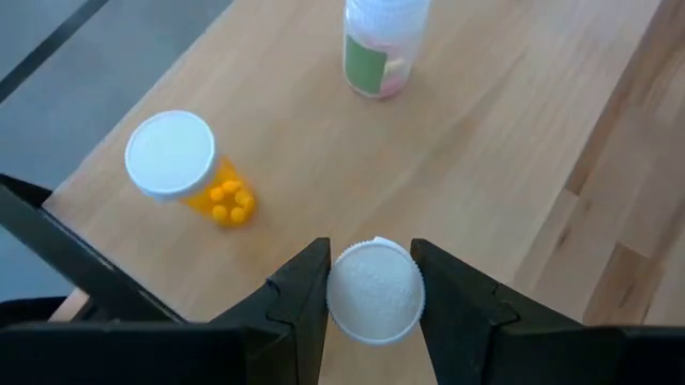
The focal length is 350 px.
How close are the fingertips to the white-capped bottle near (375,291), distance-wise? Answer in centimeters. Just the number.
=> 2.3
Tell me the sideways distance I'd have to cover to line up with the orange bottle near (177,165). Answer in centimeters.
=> 5.7 left
